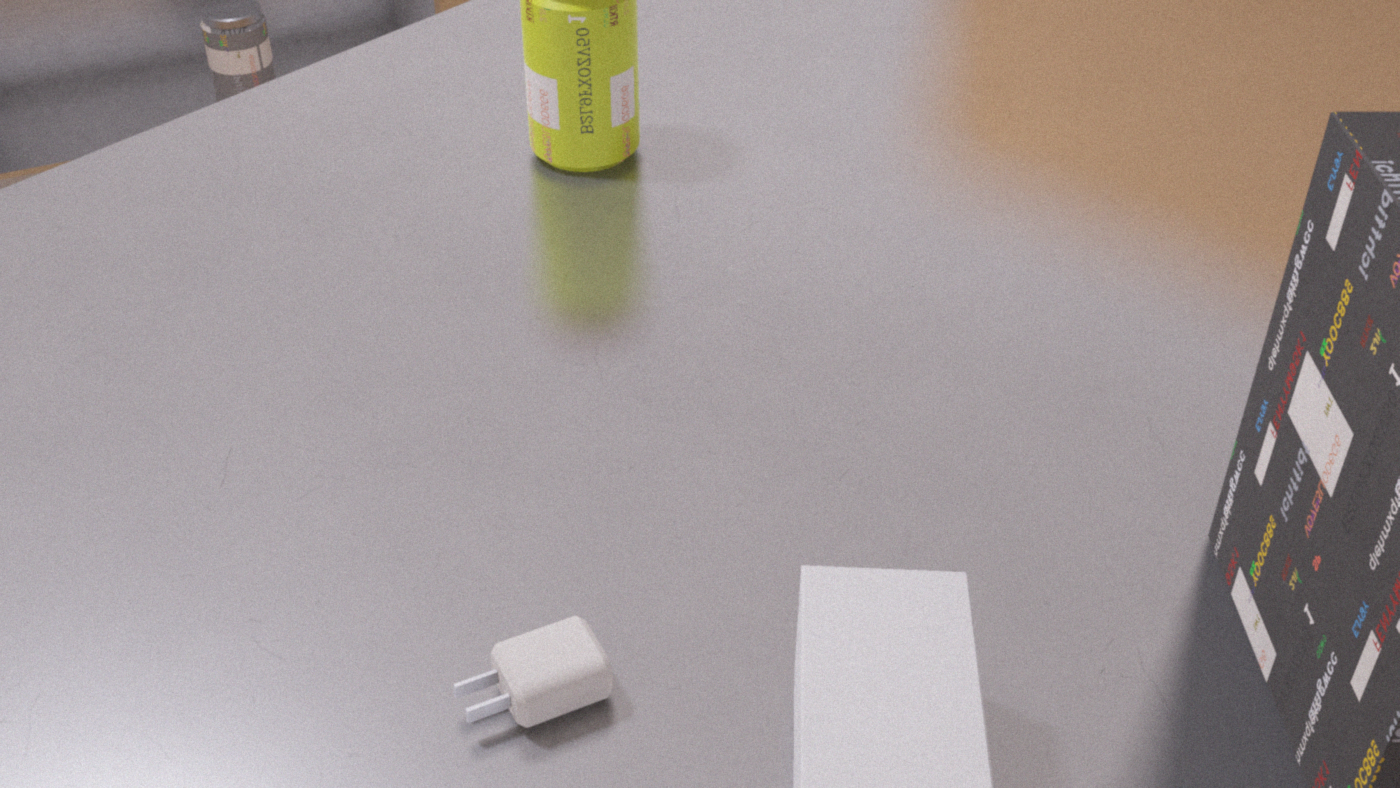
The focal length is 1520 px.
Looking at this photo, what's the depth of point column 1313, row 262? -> 0.527 m.
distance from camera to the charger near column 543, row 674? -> 0.544 m.
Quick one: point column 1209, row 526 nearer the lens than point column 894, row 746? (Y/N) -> N.
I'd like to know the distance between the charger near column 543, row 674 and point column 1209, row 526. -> 0.290 m.
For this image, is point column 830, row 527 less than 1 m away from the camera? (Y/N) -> Y.
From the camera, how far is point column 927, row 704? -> 0.486 m.
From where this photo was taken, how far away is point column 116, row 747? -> 0.544 m.
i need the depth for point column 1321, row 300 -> 0.520 m.
